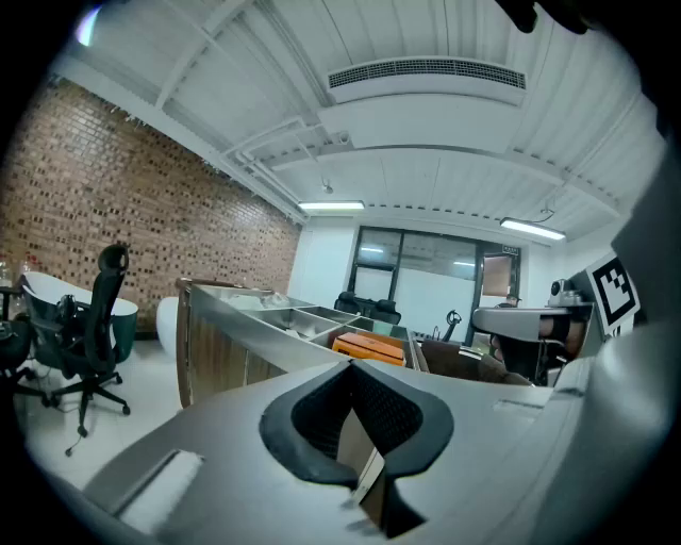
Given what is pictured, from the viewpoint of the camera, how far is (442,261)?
283.5 cm

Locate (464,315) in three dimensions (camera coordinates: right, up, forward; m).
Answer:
(2.270, -0.788, 2.525)

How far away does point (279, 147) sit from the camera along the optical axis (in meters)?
1.81

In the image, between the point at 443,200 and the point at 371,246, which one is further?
the point at 371,246

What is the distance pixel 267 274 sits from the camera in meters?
2.98

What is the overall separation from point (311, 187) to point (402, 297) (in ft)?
8.82

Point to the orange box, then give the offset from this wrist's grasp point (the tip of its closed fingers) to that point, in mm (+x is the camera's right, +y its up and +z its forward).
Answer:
(366,346), offset (43, -101, 210)

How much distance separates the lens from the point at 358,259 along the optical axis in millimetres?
3389

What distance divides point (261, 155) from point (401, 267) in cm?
315.7

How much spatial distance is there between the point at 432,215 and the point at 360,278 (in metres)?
1.85

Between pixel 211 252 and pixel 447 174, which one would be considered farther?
pixel 211 252

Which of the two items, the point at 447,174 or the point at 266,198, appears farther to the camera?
the point at 266,198

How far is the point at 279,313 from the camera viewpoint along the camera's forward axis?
0.49m

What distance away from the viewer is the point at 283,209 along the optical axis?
293.3 centimetres

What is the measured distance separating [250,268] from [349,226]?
2.08 meters

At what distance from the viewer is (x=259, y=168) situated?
193.2 centimetres

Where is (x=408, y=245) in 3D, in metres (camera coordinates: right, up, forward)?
(1.325, 0.569, 3.092)

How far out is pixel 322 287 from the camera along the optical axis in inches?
126.71
